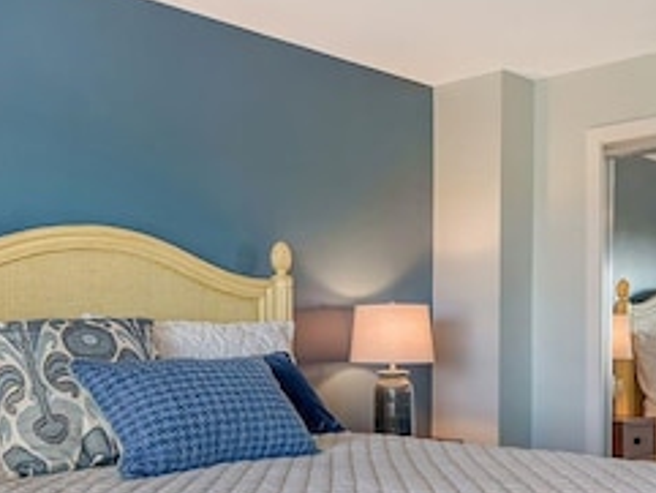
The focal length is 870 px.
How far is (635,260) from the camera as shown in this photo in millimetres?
4075

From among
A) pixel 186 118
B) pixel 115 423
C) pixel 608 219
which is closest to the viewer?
pixel 115 423

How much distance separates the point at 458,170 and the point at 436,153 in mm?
160

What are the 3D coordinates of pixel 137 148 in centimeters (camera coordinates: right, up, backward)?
(-69, 34, -313)

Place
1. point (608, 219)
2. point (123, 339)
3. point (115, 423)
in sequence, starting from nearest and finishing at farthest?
point (115, 423), point (123, 339), point (608, 219)

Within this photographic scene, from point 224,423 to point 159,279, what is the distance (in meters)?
0.96

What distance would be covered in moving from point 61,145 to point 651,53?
2.54 meters

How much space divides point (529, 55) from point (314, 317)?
149 cm

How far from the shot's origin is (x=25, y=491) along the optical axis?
1778mm

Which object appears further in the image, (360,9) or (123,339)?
(360,9)

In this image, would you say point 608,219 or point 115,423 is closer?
point 115,423

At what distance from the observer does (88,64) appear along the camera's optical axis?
3027 millimetres

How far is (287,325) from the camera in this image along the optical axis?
3.11 meters

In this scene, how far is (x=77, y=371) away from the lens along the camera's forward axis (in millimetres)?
2209

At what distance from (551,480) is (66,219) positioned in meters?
1.78

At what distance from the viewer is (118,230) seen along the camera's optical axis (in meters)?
2.96

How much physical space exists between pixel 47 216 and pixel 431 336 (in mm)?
1778

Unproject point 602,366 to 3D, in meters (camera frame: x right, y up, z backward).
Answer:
(1.25, -0.55, -3.99)

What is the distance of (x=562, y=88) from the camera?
422cm

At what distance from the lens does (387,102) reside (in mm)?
4141

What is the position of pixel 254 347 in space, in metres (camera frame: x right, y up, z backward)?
(-0.25, -0.34, -2.88)

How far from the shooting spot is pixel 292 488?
6.09ft
